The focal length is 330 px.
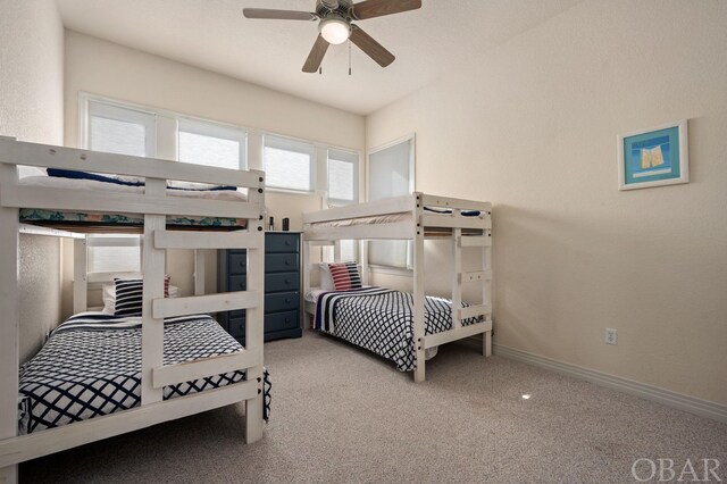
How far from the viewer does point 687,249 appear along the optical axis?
1.99m

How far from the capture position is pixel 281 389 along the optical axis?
86.9 inches

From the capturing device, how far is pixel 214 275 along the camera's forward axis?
3457 millimetres

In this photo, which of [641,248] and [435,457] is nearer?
[435,457]

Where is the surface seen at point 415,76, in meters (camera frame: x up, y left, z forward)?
(1.77, -0.55, 3.56)

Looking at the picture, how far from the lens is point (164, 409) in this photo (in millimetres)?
1379

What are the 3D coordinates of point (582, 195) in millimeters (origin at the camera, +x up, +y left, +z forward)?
(341, -1620, 2461)

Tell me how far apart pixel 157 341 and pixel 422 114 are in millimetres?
3453

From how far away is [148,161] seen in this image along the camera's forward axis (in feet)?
4.33

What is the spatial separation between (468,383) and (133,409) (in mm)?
1958

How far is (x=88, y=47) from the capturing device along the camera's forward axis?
9.61 feet

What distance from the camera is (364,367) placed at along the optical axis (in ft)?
8.59

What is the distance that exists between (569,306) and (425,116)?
245cm

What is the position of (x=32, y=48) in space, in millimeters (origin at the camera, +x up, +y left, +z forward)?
(1131, 1934, 1939)

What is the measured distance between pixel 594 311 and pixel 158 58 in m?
4.41

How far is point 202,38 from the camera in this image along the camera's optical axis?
9.60 ft

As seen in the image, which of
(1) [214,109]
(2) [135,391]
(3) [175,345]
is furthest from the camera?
(1) [214,109]

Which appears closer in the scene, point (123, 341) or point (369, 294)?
point (123, 341)

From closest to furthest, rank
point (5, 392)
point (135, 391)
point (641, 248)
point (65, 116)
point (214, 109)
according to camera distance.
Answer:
point (5, 392) < point (135, 391) < point (641, 248) < point (65, 116) < point (214, 109)

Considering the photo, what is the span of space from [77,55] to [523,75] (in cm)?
386

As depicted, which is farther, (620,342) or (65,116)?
(65,116)

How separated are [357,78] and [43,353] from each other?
3432mm

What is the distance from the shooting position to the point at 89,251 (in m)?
2.93
